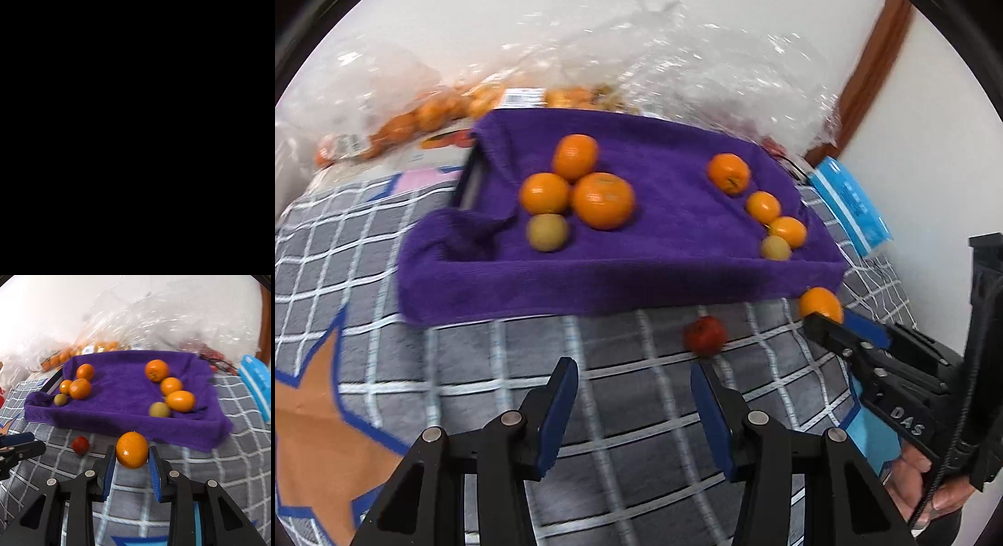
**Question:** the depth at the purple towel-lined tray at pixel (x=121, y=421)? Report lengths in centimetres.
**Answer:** 14.9 cm

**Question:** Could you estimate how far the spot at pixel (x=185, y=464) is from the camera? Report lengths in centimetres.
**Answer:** 13.2 cm

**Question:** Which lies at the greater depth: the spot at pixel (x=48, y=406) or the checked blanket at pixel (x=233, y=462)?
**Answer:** The spot at pixel (x=48, y=406)

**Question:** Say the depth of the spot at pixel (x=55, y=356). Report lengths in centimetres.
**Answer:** 36.7 cm

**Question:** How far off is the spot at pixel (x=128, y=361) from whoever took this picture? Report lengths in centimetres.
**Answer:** 29.3 cm

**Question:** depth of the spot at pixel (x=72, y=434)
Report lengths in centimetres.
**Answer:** 17.7 cm

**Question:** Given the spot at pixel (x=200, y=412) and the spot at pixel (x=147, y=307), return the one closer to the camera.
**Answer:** The spot at pixel (x=200, y=412)

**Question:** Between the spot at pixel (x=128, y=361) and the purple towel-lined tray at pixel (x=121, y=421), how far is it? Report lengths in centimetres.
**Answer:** 19.3 cm

